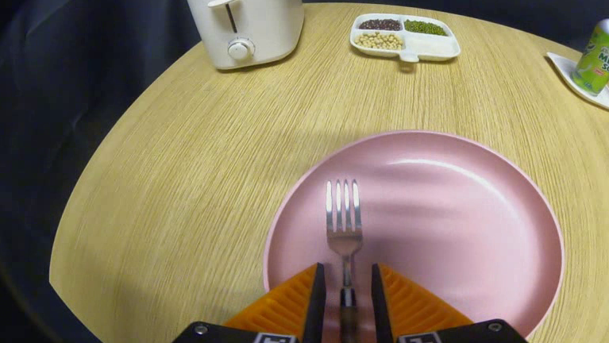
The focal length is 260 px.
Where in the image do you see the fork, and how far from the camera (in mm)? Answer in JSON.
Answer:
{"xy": [344, 241], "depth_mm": 165}

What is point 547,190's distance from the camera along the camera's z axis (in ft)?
0.518

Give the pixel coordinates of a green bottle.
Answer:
[600,57]

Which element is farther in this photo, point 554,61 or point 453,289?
point 554,61

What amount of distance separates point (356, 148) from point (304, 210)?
64 millimetres

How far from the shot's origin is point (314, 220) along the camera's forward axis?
0.590ft

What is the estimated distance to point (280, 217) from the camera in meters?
0.166

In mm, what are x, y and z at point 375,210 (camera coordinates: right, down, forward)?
(50, 33, 180)

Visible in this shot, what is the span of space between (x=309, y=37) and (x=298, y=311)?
0.412 m

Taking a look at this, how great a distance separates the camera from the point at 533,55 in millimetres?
281

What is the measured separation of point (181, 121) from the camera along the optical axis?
288mm

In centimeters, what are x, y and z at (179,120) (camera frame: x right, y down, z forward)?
(-15.6, -7.0, 29.0)

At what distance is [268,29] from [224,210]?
0.776ft

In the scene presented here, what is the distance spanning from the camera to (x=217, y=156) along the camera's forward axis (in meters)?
0.245

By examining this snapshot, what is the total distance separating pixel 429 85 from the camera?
0.260 metres

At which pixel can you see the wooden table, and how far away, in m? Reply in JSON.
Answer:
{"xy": [191, 130], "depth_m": 0.274}

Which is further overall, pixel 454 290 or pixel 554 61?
pixel 554 61

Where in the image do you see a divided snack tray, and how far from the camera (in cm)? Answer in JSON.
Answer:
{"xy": [404, 36], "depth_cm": 30.4}

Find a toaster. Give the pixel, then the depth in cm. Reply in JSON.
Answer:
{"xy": [245, 11], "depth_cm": 23.8}

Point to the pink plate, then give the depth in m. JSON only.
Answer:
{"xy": [461, 217], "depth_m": 0.162}

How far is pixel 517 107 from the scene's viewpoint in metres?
0.220

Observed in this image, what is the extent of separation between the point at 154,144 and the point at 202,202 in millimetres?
127

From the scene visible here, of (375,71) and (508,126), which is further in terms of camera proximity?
(375,71)
